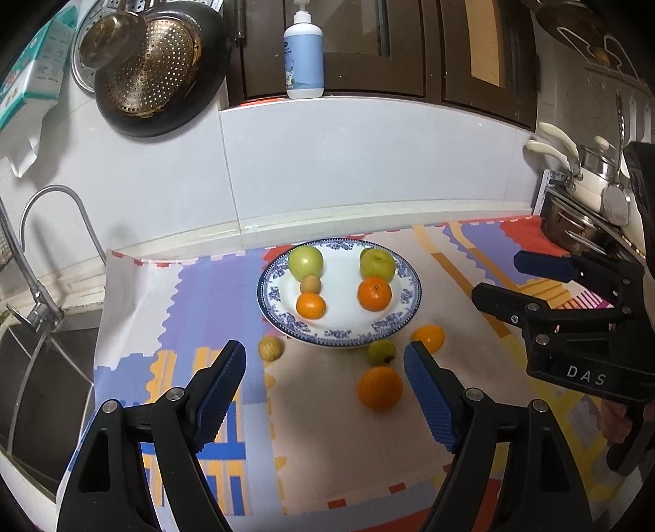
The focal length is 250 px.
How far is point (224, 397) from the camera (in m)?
0.084
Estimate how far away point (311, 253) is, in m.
0.334
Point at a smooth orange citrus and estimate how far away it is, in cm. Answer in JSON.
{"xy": [433, 337], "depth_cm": 23.9}
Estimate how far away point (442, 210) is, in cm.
44.7
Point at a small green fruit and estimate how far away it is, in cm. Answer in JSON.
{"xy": [380, 351], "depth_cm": 23.4}
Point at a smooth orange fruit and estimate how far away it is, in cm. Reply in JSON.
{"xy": [380, 385], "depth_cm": 19.4}
